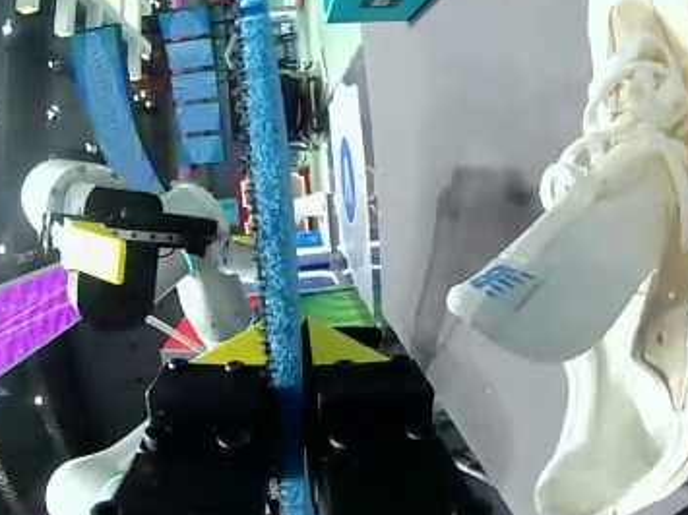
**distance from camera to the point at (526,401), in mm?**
389 mm

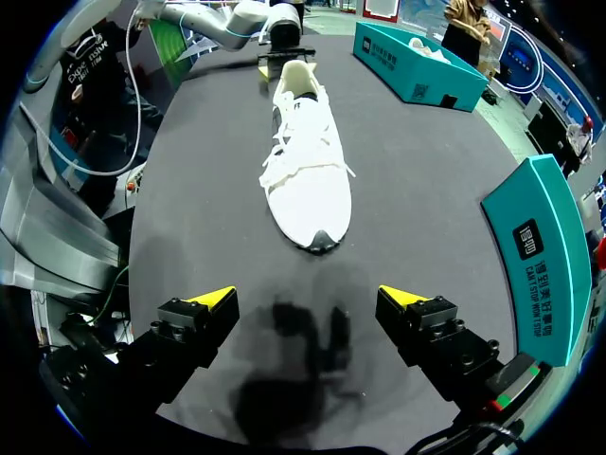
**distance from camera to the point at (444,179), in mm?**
294 mm

